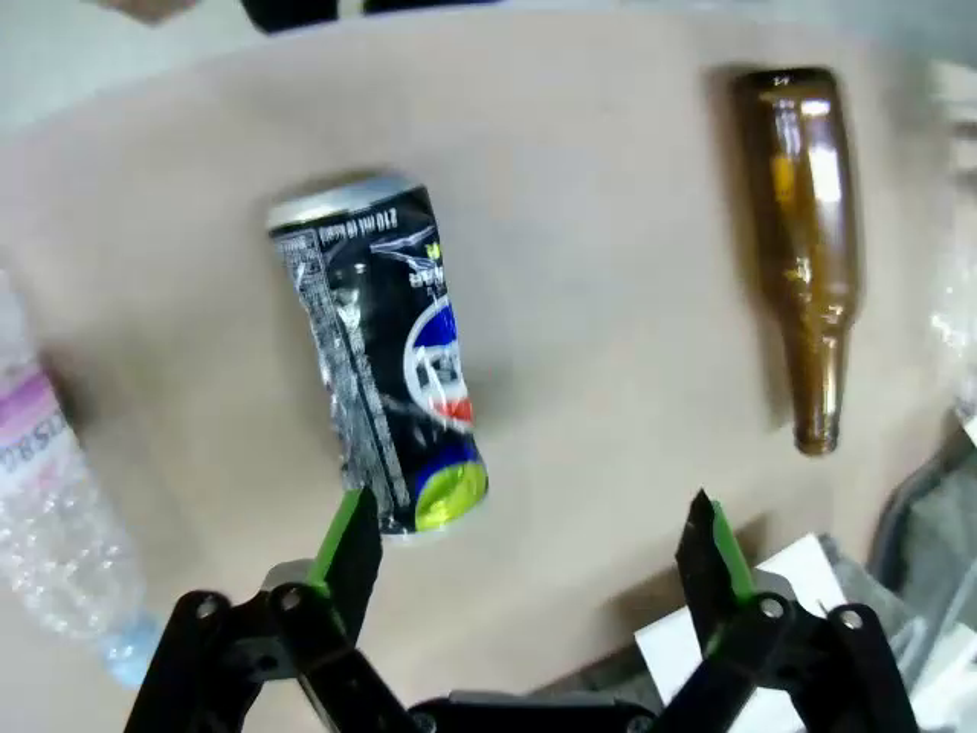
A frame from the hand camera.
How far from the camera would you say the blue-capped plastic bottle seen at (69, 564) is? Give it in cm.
Roughly 15.6 centimetres.
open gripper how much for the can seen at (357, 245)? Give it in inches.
Something like 1.7 inches.
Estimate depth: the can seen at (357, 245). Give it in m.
About 0.149 metres from the camera.
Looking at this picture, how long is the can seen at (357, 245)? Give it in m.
My estimate is 0.112 metres.
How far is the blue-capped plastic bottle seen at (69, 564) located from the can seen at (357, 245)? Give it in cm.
About 16.0 centimetres, straight-line.
